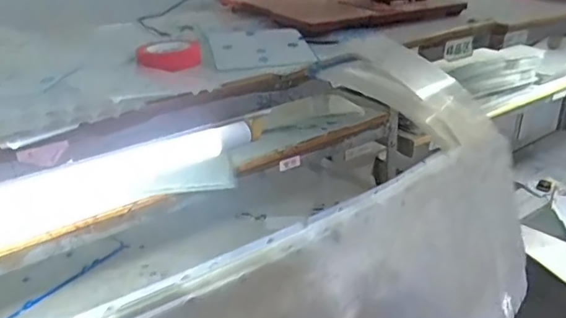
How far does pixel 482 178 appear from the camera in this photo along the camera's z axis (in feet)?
0.912

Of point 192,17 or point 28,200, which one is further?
point 192,17

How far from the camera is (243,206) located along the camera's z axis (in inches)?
35.10

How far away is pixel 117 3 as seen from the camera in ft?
2.998

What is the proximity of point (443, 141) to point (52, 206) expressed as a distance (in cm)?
63.2

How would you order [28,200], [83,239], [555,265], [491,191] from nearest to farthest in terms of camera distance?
1. [491,191]
2. [83,239]
3. [28,200]
4. [555,265]

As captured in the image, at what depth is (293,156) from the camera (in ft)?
2.451

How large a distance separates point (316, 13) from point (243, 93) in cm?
47.1

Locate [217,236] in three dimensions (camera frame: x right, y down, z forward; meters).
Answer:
(-0.120, 0.143, 0.885)

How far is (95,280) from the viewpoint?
0.763 meters

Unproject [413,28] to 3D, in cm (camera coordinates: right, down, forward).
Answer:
(17.8, -17.9, 66.0)

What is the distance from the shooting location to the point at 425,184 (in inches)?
9.20

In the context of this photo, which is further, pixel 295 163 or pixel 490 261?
pixel 295 163

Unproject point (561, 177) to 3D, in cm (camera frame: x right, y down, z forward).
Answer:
(96.2, 6.3, 166.8)

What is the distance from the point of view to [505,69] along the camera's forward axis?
1164 millimetres

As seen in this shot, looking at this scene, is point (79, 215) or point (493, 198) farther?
point (79, 215)

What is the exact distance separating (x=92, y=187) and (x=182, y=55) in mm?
320

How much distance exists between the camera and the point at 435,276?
229mm

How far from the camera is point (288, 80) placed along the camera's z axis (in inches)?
18.97

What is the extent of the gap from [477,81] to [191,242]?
0.743m

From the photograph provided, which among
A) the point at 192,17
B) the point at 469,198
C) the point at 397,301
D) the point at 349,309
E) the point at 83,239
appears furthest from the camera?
the point at 192,17

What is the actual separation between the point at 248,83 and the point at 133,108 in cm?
11.2

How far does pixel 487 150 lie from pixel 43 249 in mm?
513
